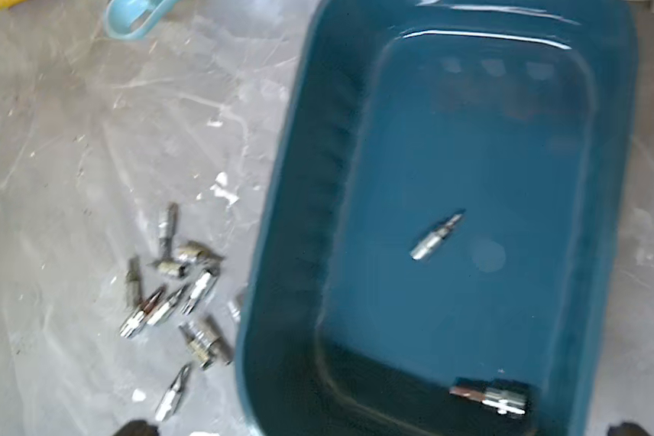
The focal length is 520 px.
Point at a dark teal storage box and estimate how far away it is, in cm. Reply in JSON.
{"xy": [283, 251], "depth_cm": 29.0}
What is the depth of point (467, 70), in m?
0.311
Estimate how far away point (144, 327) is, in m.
0.363
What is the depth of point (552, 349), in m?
0.266
